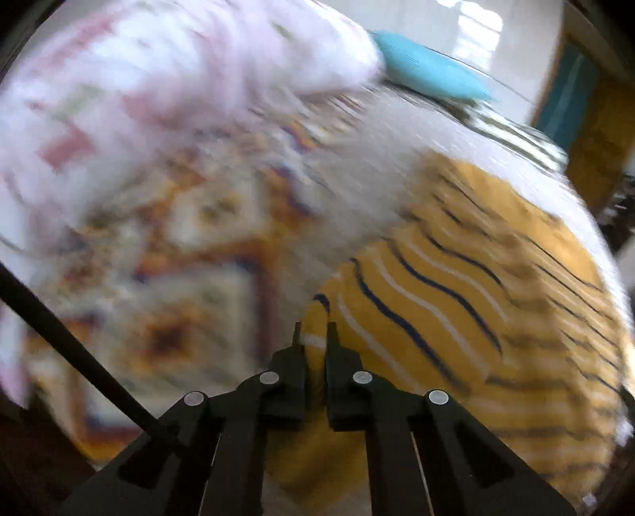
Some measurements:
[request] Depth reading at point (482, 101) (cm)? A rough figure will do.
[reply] 46 cm
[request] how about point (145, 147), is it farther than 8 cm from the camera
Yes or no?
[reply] yes
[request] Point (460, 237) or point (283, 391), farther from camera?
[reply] point (460, 237)
